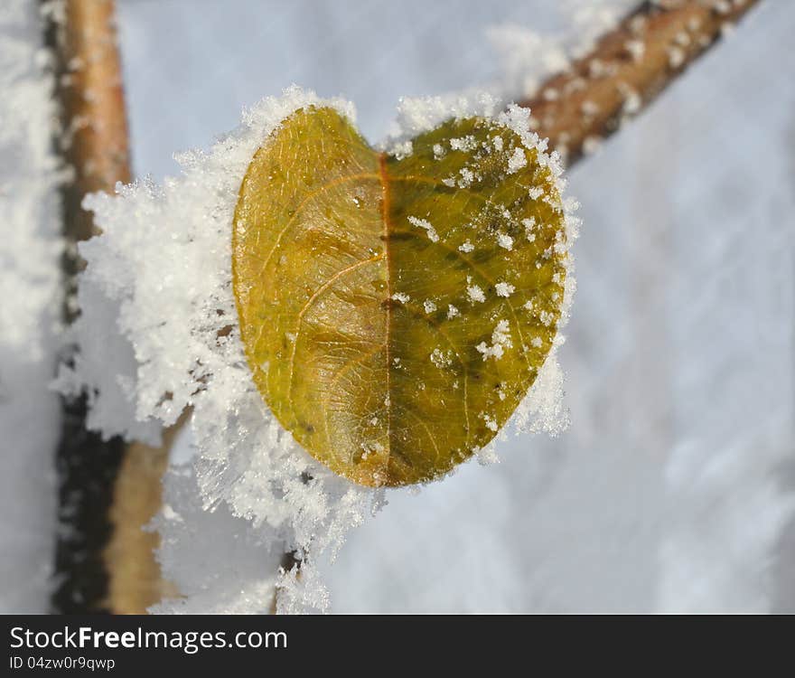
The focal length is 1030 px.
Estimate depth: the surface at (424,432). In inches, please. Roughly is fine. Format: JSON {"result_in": 3}
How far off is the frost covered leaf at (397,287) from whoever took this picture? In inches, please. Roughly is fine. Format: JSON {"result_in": 3}
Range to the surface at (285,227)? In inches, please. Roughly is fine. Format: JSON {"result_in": 3}
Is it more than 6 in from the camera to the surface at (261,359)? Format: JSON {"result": false}
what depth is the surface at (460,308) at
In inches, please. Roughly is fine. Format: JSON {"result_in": 3}
